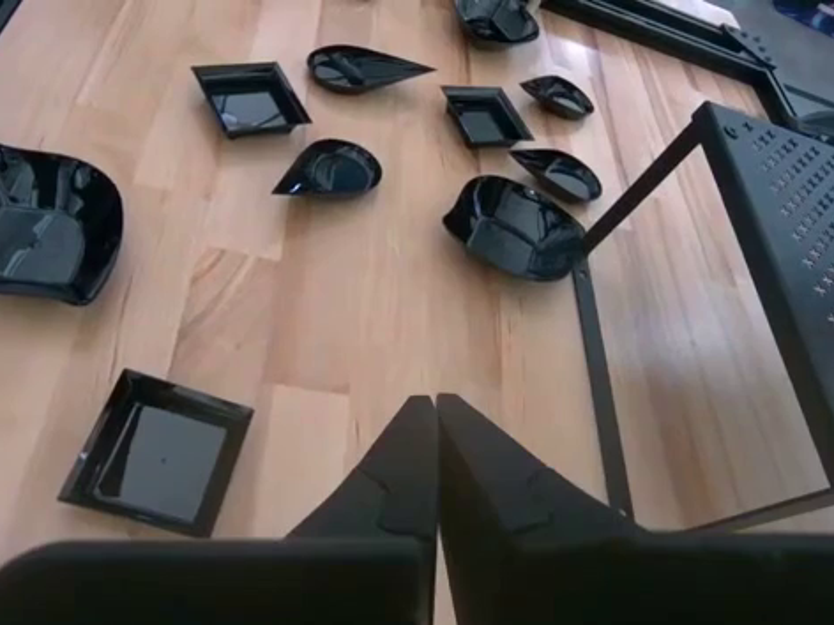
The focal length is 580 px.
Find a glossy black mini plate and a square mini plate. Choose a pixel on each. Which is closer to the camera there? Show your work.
Glossy black mini plate: at (485, 115), depth ~ 46.2 cm
Square mini plate: at (151, 474), depth ~ 25.1 cm
Depths: 25.1 < 46.2
Closer: square mini plate
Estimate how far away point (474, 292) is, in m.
0.373
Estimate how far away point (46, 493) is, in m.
0.240
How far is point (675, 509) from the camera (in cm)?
33.6
